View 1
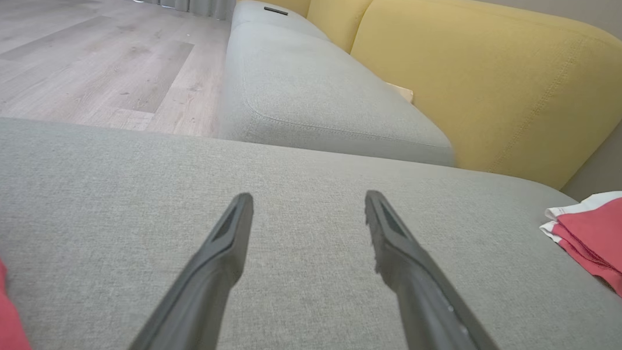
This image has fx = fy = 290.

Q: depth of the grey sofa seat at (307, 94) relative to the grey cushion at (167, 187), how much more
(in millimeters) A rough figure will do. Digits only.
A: 394
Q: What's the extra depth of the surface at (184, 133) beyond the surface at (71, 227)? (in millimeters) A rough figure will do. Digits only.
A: 847
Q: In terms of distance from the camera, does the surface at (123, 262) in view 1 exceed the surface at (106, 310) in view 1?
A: Yes.
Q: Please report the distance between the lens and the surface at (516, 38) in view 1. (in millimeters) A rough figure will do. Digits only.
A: 674
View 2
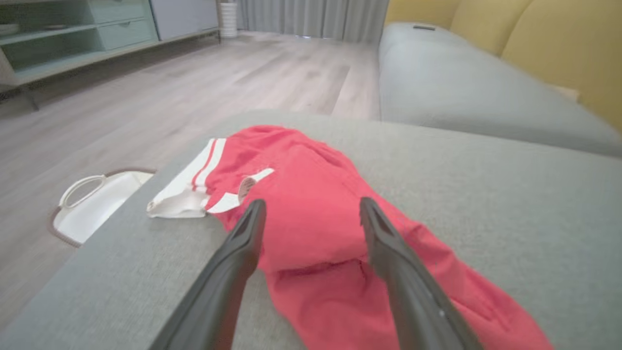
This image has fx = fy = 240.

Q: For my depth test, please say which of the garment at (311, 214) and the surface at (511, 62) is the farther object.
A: surface at (511, 62)
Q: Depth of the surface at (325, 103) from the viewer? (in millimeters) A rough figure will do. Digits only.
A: 1439
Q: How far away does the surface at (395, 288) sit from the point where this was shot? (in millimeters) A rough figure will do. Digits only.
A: 69
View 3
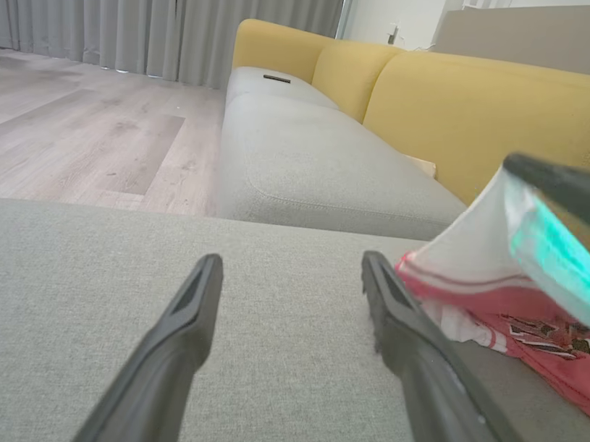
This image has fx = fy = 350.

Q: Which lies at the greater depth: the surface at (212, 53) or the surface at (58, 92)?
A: surface at (212, 53)
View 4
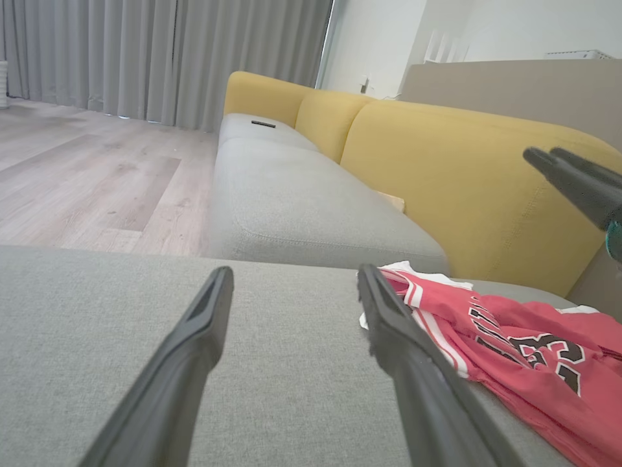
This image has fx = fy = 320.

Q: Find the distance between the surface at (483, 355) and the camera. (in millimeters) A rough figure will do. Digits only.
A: 314
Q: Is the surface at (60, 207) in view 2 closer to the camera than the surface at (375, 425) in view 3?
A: No.
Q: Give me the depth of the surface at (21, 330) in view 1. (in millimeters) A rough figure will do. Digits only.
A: 128
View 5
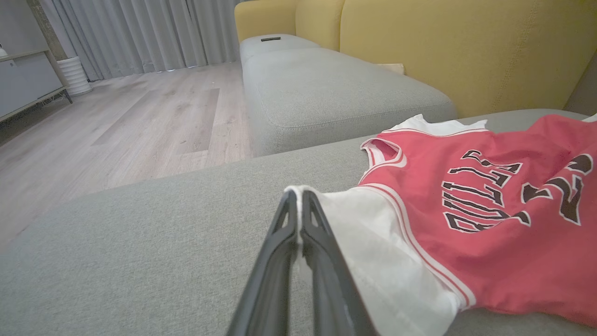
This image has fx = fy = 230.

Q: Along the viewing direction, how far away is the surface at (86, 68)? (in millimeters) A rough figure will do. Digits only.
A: 2863
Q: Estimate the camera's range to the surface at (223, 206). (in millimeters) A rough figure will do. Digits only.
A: 272
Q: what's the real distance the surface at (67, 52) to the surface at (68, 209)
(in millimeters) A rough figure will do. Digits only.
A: 3649
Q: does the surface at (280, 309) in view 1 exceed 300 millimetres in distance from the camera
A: No.
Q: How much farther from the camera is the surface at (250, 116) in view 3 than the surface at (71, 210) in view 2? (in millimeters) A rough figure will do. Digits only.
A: 608
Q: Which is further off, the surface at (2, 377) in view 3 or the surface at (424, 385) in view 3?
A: surface at (2, 377) in view 3
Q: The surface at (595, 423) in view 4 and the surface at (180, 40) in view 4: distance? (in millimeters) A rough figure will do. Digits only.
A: 3826
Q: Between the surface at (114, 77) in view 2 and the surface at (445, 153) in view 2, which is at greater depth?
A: surface at (114, 77) in view 2
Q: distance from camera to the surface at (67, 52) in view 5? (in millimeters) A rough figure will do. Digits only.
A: 2556
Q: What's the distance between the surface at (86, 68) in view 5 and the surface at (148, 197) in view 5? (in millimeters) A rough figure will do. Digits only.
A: 3918
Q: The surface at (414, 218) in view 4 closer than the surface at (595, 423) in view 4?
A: No.
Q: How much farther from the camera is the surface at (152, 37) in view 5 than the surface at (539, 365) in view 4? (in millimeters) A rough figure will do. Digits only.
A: 2559
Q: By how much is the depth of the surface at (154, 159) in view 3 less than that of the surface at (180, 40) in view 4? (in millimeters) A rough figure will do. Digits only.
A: 1536
